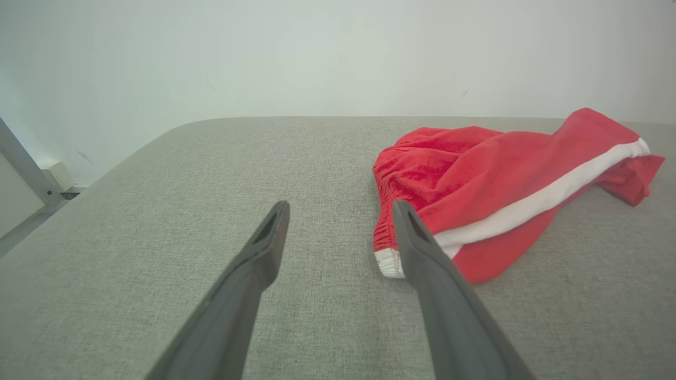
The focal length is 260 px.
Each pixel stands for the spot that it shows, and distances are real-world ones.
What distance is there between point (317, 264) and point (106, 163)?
2.874 ft

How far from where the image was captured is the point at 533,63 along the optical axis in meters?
0.54

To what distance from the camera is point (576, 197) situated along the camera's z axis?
0.741 feet

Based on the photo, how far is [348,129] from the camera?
38.0cm

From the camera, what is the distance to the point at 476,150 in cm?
19.6

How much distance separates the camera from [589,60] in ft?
1.71

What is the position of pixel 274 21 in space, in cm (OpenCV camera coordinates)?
(-13.6, -37.6, 51.8)

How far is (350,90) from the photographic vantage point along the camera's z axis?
58.9 cm

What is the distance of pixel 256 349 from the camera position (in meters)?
0.15

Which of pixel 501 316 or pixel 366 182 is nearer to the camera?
pixel 501 316

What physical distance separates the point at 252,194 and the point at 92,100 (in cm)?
70.8

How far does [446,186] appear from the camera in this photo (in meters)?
0.18

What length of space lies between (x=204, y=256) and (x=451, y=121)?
388 millimetres

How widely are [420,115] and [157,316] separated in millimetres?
619

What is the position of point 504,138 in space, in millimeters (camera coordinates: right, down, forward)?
(142, -56, 218)

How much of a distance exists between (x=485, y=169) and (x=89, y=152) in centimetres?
99.8

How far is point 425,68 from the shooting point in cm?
55.6

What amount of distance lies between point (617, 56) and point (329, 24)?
2.045ft

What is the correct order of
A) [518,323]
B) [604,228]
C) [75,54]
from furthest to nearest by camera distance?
[75,54]
[604,228]
[518,323]

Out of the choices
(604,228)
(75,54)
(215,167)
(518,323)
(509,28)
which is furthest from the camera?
(75,54)

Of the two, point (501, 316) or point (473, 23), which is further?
point (473, 23)

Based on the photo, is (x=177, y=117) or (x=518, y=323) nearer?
(x=518, y=323)

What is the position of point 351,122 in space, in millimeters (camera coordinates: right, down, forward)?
(19, -126, 405)
